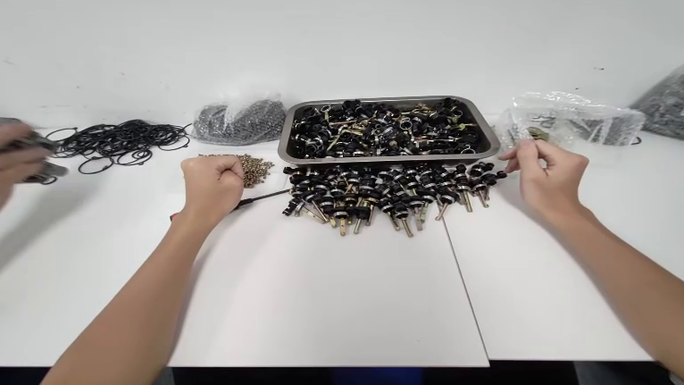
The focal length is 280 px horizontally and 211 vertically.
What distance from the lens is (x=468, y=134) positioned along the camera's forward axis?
43.3cm

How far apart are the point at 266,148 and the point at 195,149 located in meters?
0.126

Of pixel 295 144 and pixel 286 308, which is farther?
pixel 295 144

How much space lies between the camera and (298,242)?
1.078ft

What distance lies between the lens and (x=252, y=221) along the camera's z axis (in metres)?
0.357

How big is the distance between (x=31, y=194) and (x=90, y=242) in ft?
0.462

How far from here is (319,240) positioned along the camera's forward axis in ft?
1.083

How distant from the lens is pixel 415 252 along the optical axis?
31.1 cm

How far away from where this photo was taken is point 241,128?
436 millimetres

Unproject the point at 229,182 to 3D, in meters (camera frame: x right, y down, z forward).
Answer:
(-0.116, -0.012, 0.288)

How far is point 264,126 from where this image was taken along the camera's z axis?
461 mm

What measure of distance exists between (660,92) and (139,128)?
2.930 ft

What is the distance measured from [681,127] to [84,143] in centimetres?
98.7

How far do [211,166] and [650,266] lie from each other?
441 millimetres

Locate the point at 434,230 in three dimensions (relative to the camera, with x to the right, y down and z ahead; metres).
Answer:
(0.114, 0.063, 0.337)

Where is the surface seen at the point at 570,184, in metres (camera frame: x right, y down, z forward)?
(0.248, -0.011, 0.303)

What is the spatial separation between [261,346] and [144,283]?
0.131 metres

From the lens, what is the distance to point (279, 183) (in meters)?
0.412

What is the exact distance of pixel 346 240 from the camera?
1.080 feet
